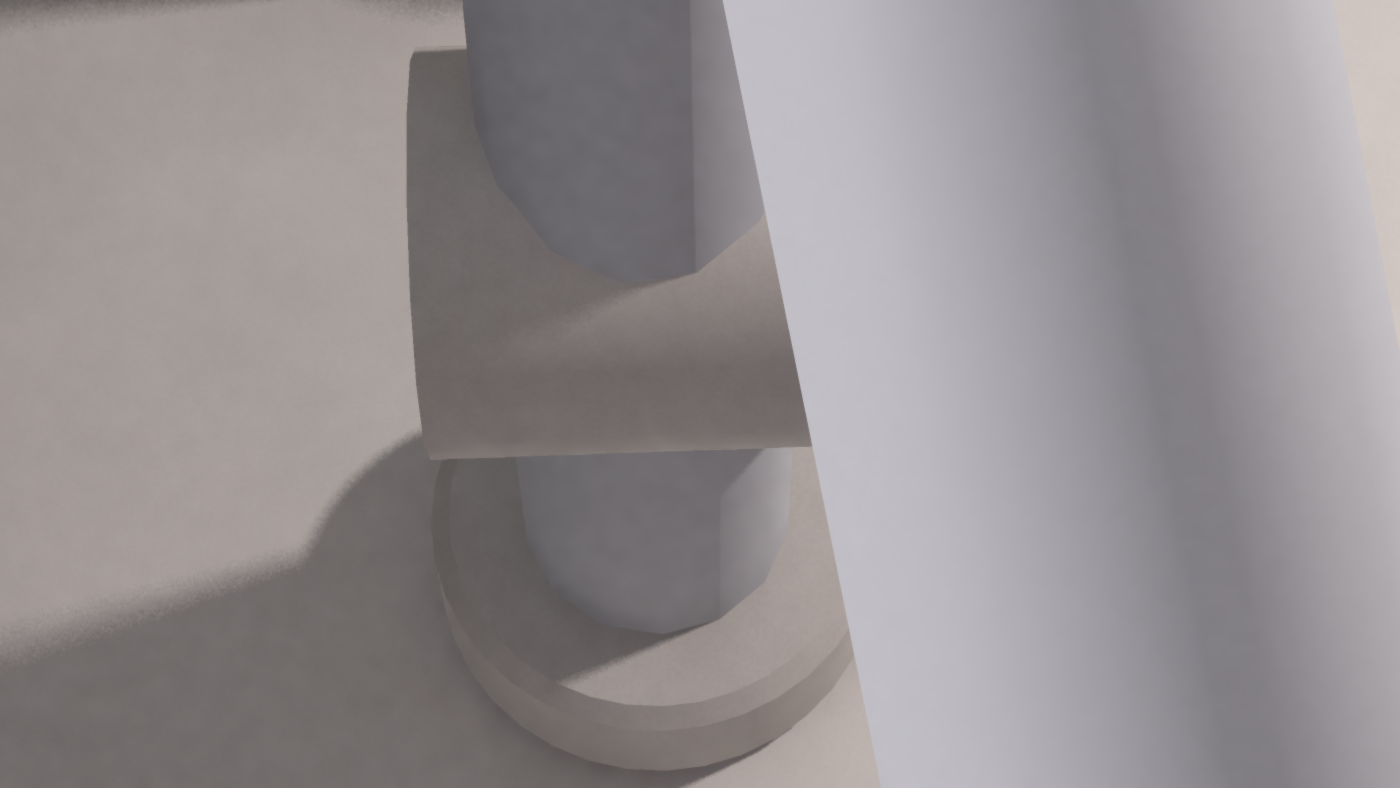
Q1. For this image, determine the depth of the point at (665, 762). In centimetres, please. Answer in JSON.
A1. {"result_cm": 72}

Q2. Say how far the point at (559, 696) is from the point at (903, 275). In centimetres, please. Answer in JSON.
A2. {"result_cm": 41}

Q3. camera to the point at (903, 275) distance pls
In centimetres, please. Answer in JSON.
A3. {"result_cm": 30}

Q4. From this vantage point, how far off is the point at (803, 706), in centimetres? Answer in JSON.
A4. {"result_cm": 72}

